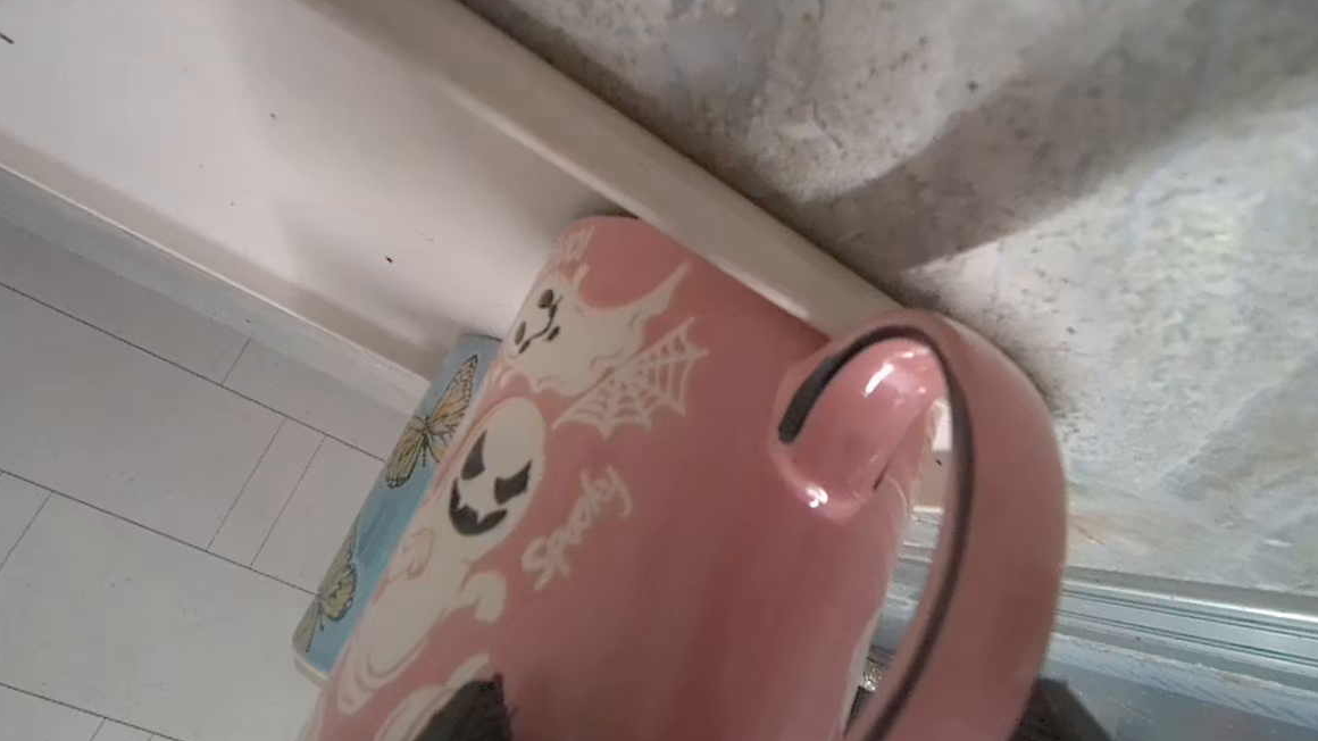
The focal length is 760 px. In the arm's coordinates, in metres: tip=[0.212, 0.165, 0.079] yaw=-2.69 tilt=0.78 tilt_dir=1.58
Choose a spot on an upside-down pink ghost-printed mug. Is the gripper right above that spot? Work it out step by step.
Upside-down pink ghost-printed mug: at (649, 616)
Spot straight below the gripper: (858, 417)
Offset right in the picture ≈ -0.018 m
Offset up in the picture ≈ -0.005 m
Picture right, in the arm's axes = (cos(yaw), sin(yaw)) = (cos(-2.69), sin(-2.69)) = (-0.900, -0.436)
Picture up, in the arm's axes = (-sin(yaw), cos(yaw)) = (0.436, -0.900)
Move = offset right × picture right + offset up × picture up = -0.018 × (-0.900, -0.436) + (-0.005) × (0.436, -0.900) = (0.014, 0.012) m
New position = tip + move = (0.212, 0.165) + (0.014, 0.012) = (0.226, 0.177) m
Distance to move = √(0.014² + 0.012²) = 0.018 m
Lined up (within 0.02 m)? 0.018 < 0.02, so yes
